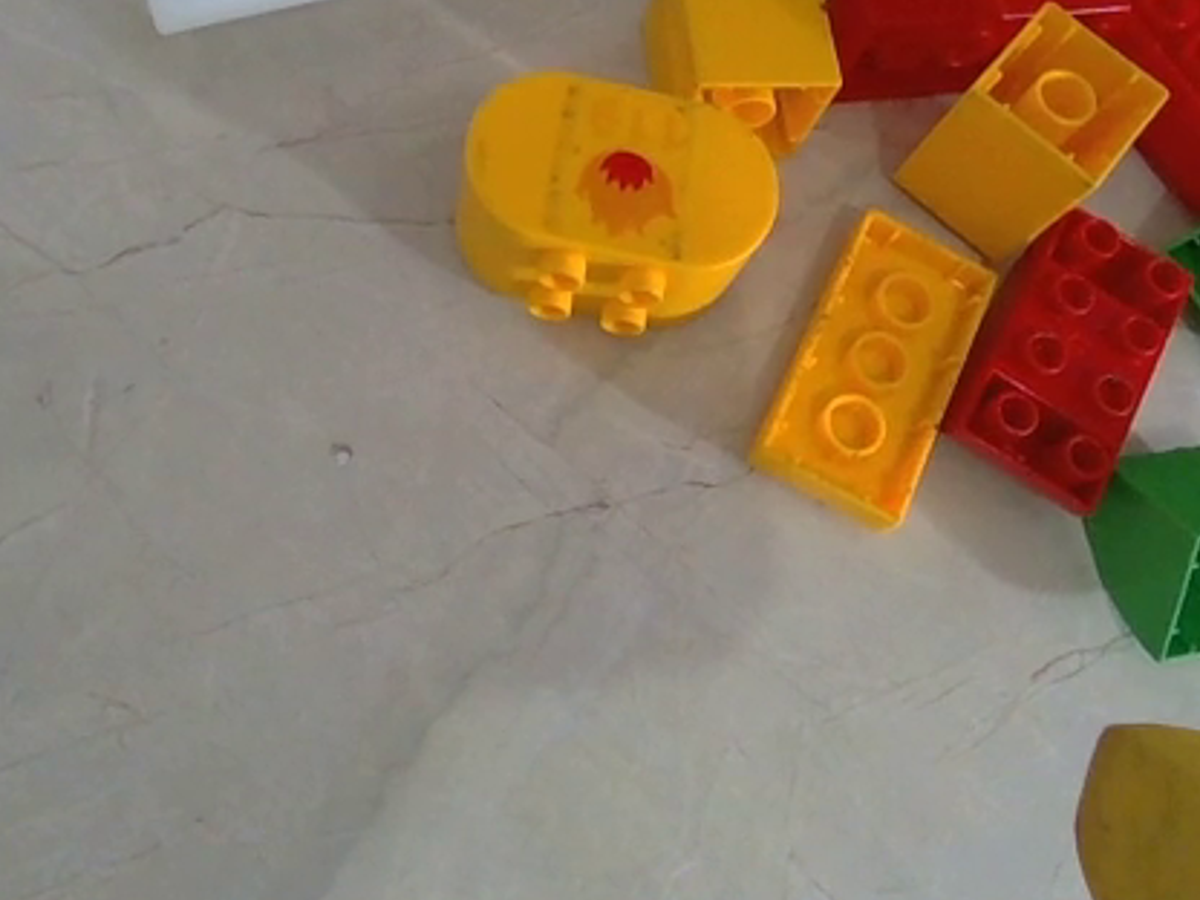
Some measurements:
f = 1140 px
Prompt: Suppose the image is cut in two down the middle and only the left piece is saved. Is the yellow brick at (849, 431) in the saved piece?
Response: no

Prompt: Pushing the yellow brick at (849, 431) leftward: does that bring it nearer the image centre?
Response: yes

